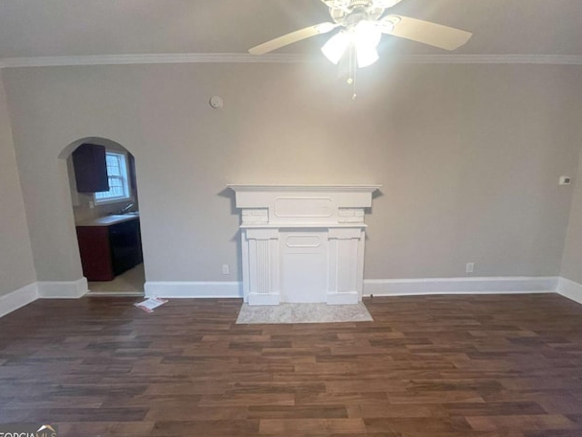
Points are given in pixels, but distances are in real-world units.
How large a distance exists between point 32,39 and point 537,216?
18.3 feet

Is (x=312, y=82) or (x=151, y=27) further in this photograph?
(x=312, y=82)

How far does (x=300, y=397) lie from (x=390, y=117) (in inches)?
110

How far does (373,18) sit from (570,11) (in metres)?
1.87

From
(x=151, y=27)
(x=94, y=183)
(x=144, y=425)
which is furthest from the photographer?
(x=94, y=183)

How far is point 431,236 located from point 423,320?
3.31 feet

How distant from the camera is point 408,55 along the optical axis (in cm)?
290

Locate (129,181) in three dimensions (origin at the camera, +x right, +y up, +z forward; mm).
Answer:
(-3086, 706, 5381)

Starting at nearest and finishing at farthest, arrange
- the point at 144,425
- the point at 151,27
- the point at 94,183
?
the point at 144,425 < the point at 151,27 < the point at 94,183

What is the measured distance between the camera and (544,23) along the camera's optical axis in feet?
7.64

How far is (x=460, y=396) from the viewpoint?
1855 mm

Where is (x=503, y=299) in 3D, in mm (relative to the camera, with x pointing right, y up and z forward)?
(2502, -950, 3227)

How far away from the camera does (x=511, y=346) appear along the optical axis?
237cm

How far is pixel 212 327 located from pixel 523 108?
4071mm

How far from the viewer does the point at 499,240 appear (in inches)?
130

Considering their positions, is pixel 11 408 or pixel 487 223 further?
pixel 487 223

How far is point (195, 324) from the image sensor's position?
9.13 ft

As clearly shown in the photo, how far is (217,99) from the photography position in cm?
302

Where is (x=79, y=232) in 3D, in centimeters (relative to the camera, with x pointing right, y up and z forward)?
(-281, -18, 376)

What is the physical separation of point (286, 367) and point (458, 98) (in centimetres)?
323

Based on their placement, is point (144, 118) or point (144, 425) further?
point (144, 118)

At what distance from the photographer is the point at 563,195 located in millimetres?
3209

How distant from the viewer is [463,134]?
3.09 meters
